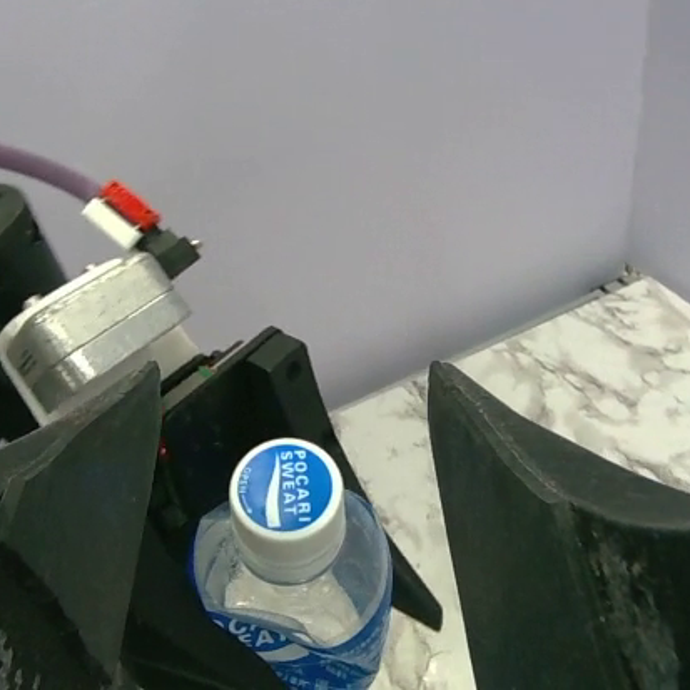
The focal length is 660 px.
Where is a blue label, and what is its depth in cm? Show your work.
Location: (284, 485)
Opposite edges: (253, 520), (317, 457)
Span in the image = sqrt((317 - 253)**2 + (520 - 457)**2) = 90 px
True span ~ 2.3 cm
Depth = focal length * true span / span in the image = 660 * 2.3 / 90 = 16.9 cm
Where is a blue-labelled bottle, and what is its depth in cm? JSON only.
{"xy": [291, 557], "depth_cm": 17.1}
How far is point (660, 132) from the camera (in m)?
0.78
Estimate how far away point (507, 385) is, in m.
0.79
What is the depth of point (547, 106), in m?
0.73
